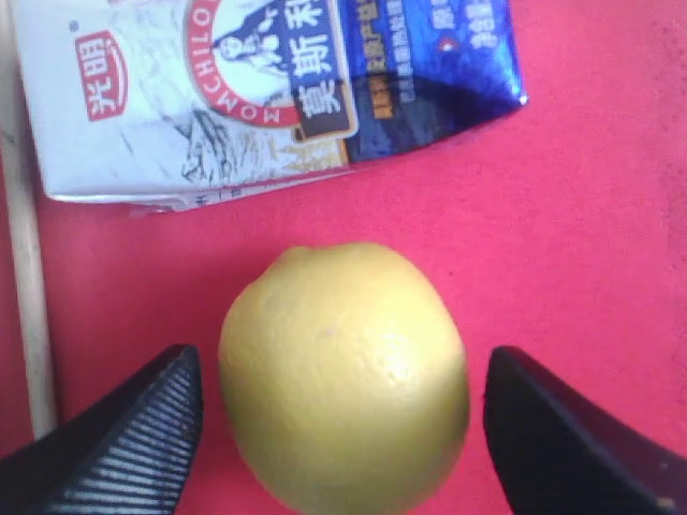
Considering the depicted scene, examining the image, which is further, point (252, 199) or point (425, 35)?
point (252, 199)

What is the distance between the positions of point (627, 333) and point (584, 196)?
40 millimetres

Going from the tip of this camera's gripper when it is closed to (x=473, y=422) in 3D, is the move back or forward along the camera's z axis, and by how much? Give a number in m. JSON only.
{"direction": "forward", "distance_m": 0.034}

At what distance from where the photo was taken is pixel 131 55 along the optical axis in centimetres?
10.6

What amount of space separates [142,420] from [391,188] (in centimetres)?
9.0

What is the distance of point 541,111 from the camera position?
146mm

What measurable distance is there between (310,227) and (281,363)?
6.0 centimetres

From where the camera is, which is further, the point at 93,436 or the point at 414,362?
the point at 414,362

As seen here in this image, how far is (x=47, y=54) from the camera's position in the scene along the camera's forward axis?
0.110m

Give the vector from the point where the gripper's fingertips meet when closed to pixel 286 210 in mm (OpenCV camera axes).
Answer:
(-15, -39, 33)

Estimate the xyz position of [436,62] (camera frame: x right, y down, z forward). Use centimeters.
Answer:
(1.8, -3.3, 10.1)

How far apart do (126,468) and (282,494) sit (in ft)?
0.111

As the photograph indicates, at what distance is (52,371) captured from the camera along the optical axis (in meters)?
0.160

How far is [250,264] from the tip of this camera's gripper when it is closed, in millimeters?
49

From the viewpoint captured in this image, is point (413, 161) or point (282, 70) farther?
point (413, 161)

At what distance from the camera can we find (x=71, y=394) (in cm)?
16.2

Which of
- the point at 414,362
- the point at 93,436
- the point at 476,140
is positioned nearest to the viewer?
the point at 93,436

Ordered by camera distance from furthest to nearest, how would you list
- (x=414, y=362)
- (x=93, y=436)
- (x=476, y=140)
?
(x=476, y=140) → (x=414, y=362) → (x=93, y=436)

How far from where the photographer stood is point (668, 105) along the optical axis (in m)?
0.144

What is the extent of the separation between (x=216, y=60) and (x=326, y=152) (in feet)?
0.095

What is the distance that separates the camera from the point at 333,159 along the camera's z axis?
117 mm

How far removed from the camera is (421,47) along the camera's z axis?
10.1 centimetres

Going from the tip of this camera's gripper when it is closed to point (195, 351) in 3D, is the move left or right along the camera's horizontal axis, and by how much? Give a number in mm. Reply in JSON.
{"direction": "left", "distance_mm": 31}

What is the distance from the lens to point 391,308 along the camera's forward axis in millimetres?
103

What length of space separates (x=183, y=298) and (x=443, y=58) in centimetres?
10.1

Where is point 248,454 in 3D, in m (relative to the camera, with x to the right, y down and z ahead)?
(-0.018, 0.043, 0.106)

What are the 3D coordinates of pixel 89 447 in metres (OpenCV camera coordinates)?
(-0.036, 0.030, 0.076)
